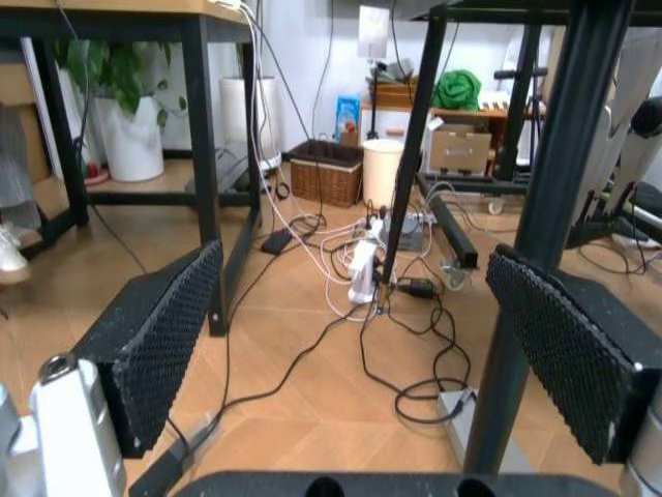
From the camera's viewpoint, the farther of the point at <304, 364> and the point at <452, 433> is the point at <304, 364>.
Measured in 3D, the distance from the point at <435, 441> to the point at <452, 433> is 4.3cm.
Looking at the point at <345, 96> and the point at <184, 229>, what sits nearer the lens is the point at <184, 229>.
In this image, the depth of the point at <66, 167> is roughly 158.0cm.
Relative to the camera, the point at <310, 398> sits at a depth of 91.2cm.
The point at <435, 441> sits 82.0cm from the camera.
As the crow flies, the point at <304, 364> to the point at <66, 167> is 142.6cm.
